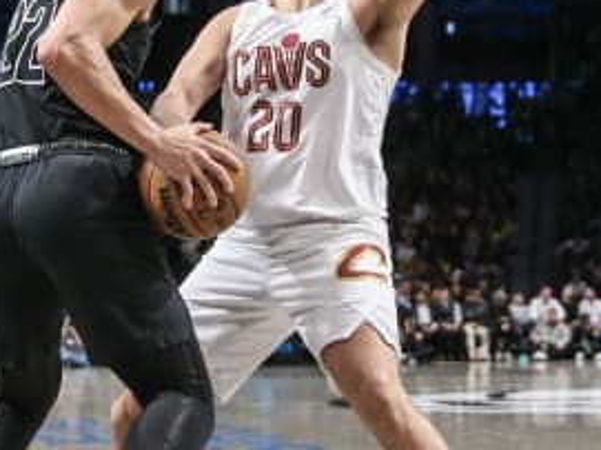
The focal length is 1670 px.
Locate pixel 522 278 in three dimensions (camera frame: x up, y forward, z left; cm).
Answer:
(-89, 2841, -373)

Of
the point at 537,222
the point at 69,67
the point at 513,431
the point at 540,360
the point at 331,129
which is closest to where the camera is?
the point at 69,67

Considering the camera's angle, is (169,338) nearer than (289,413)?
Yes

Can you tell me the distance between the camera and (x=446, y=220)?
27.9 m

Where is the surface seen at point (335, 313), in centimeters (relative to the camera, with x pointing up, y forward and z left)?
(-21, 392, -8)

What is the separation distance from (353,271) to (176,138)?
881 mm

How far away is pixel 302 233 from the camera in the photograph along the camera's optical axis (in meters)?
4.01

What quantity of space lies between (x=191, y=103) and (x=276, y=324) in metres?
0.58

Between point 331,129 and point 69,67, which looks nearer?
point 69,67

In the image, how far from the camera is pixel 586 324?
74.7 feet

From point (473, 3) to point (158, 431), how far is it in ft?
105

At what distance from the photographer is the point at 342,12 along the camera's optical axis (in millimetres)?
4078

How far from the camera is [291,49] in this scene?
408cm

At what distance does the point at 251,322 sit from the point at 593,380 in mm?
12239

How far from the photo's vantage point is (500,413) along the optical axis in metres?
11.2

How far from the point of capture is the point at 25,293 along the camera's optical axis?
3362mm

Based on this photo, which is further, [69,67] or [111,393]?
[111,393]

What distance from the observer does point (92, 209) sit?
3.19m

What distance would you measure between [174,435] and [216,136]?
61 centimetres

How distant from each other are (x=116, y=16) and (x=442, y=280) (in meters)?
21.5

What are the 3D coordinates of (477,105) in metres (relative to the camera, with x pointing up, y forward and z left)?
(2.45, 34.27, -3.62)

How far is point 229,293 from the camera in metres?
4.07

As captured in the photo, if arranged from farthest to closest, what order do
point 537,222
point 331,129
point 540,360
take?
point 537,222, point 540,360, point 331,129
